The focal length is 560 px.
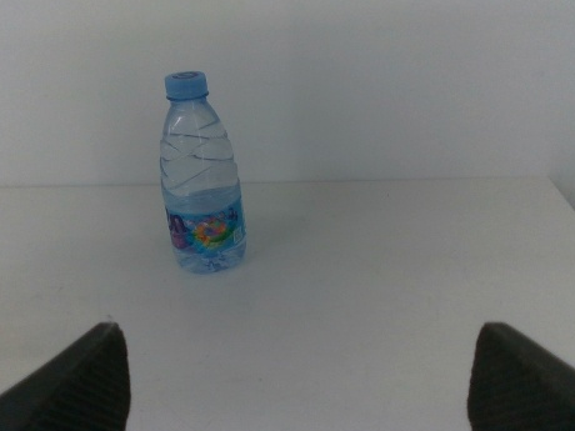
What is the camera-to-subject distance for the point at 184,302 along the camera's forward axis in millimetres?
447

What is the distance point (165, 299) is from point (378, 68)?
0.33 m

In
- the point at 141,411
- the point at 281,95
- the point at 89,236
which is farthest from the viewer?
the point at 281,95

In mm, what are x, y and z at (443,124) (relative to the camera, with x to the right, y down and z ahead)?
(167, -98, 618)

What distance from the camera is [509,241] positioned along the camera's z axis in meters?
0.51

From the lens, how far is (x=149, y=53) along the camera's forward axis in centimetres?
59.8

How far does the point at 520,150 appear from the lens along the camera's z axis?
62.7cm

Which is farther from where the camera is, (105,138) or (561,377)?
(105,138)

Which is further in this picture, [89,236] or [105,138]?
[105,138]

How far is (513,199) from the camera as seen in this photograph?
1.947ft

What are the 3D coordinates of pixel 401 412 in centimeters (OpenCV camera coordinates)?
(6.7, 11.6, 33.5)

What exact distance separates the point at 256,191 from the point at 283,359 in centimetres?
29.2

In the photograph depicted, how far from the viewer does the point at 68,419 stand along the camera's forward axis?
87 millimetres

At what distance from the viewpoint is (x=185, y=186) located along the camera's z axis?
1.462 ft

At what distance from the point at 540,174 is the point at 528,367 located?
0.60 metres

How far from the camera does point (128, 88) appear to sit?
0.62m

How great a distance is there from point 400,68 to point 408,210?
0.485 feet

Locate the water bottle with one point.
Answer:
[204,175]
